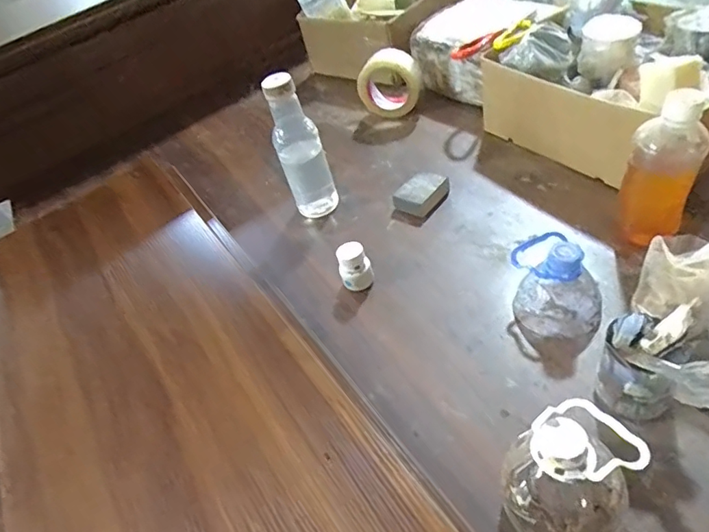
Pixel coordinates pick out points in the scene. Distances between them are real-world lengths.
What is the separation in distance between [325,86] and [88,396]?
71.3cm

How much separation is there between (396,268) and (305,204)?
0.619ft

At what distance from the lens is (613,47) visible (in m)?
0.66

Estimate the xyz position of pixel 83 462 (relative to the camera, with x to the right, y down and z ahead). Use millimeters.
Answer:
(-288, 208, 545)

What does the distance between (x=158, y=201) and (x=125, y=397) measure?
516mm

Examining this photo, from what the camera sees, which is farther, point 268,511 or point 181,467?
point 181,467

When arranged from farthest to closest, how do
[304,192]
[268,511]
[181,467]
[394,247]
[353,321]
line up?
[304,192] > [394,247] > [353,321] > [181,467] > [268,511]

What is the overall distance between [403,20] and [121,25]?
519 millimetres

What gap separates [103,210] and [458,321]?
71.1cm

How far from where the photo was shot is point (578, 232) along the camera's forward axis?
2.062 ft

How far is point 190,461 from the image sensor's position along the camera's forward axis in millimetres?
523

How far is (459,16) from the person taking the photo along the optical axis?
90.3 centimetres

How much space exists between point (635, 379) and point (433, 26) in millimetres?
699

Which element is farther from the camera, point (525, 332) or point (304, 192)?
point (304, 192)

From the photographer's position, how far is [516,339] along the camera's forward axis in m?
0.55

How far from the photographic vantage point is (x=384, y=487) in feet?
1.48

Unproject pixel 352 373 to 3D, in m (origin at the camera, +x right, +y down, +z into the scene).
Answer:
(-0.002, 0.120, 0.574)

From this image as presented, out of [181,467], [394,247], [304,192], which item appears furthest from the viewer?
[304,192]

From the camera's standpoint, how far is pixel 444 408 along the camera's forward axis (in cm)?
51.9

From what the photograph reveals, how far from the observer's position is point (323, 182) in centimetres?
75.9

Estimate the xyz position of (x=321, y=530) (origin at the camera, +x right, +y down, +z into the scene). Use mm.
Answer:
(-28, 226, 439)

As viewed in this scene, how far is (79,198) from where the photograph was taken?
0.94m

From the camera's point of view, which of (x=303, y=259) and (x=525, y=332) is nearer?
(x=525, y=332)
